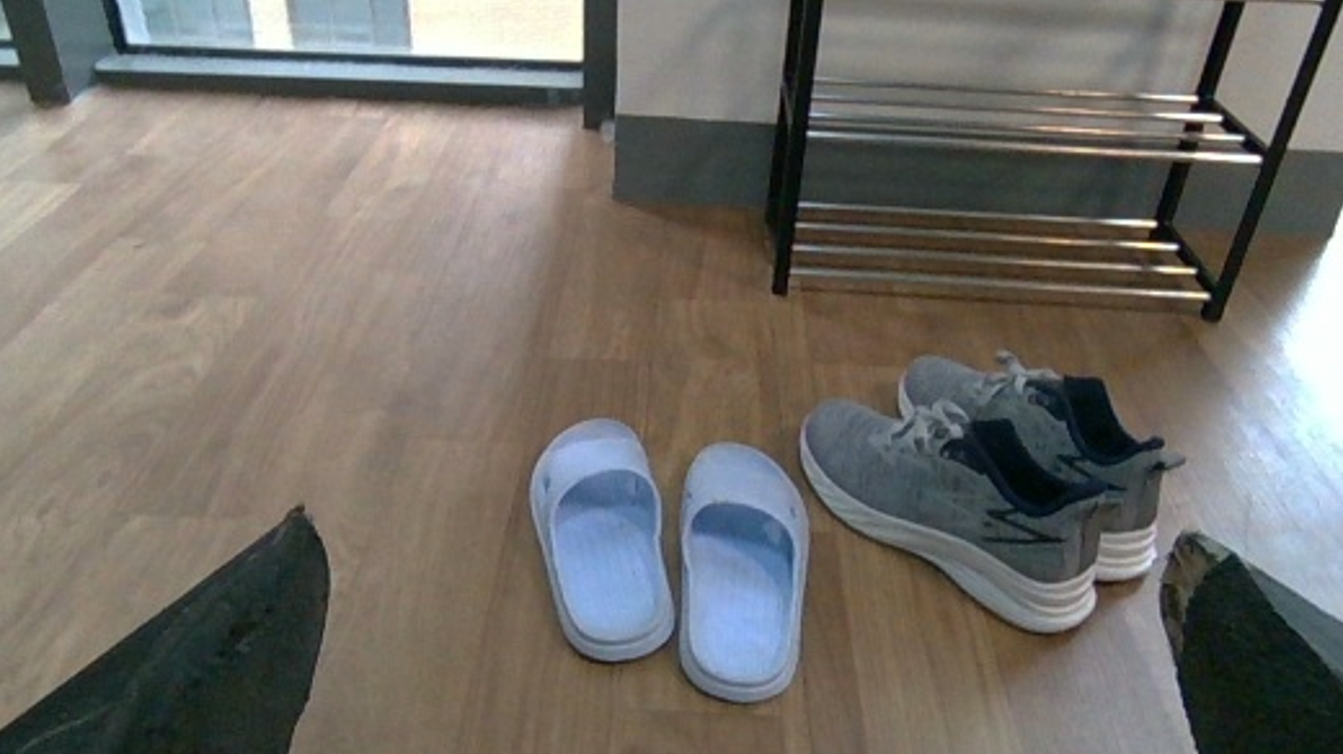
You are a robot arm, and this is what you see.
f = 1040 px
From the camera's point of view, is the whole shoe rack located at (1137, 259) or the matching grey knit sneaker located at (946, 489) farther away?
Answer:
the whole shoe rack
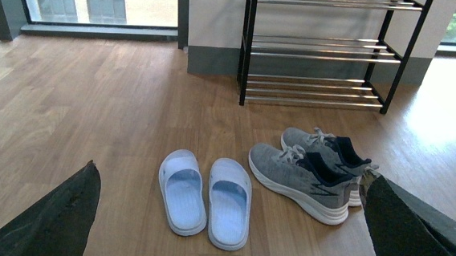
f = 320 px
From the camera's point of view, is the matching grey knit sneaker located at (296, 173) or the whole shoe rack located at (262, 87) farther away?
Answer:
the whole shoe rack
